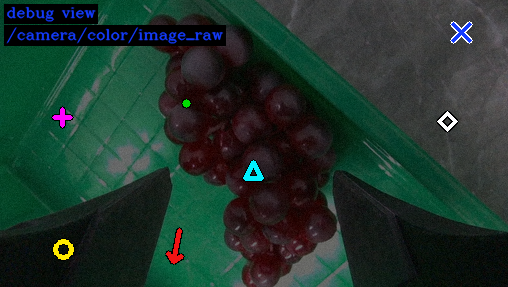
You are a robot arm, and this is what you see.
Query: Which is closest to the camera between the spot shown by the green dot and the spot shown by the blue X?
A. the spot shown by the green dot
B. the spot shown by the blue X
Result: A
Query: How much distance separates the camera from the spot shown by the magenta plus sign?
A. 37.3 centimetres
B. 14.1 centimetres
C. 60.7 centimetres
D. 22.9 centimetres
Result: D
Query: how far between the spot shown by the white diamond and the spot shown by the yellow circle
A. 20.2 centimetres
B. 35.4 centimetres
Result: A
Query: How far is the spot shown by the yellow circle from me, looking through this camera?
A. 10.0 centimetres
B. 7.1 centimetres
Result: B
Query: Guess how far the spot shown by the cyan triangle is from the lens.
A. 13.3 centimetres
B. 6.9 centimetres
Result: A
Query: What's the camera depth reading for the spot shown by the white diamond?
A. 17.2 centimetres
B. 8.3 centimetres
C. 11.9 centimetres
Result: A
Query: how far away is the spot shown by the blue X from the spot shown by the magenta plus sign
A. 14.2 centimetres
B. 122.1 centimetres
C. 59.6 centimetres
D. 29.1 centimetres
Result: D
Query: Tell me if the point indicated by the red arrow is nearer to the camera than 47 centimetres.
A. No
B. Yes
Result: B
